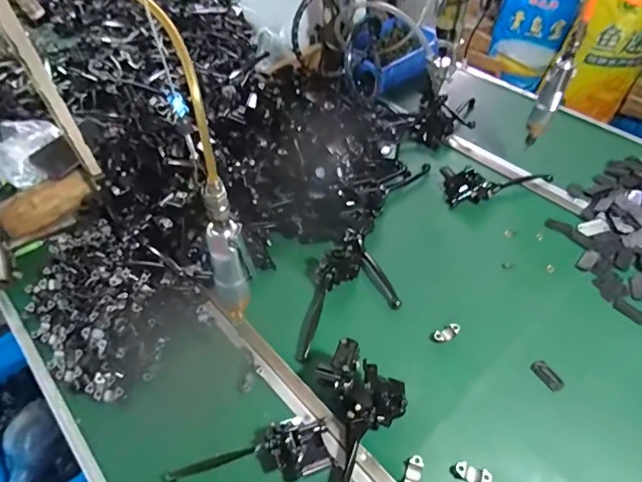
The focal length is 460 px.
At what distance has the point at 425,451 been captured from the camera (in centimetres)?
61.5

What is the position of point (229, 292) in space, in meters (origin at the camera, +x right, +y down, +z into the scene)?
(-0.116, 0.065, 0.581)

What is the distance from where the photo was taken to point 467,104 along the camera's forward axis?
115.4 cm

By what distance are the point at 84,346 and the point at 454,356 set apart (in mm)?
611

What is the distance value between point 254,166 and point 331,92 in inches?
14.03

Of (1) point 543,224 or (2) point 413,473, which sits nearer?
(2) point 413,473

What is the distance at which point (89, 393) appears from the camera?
715mm

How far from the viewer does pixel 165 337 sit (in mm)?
762

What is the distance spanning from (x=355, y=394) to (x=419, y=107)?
0.78 metres

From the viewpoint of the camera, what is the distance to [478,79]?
119.8 centimetres

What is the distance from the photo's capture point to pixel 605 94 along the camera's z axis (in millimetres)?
2070

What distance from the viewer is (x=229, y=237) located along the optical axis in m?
0.52

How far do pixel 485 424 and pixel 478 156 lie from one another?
0.59m

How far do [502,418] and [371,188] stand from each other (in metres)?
0.46

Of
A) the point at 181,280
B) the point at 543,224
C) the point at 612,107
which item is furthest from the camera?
the point at 612,107

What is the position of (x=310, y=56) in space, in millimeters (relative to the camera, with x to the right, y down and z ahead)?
(-27, -488, 1211)

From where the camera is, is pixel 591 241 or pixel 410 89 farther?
pixel 410 89

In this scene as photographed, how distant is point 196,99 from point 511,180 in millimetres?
721

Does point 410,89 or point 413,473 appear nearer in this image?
point 413,473

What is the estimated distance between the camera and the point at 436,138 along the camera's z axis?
105.3 centimetres

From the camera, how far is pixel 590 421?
0.63 meters

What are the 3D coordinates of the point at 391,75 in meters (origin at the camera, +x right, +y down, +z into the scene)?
(0.187, -0.438, 1.212)

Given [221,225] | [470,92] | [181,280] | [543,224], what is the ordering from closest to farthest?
[221,225], [181,280], [543,224], [470,92]
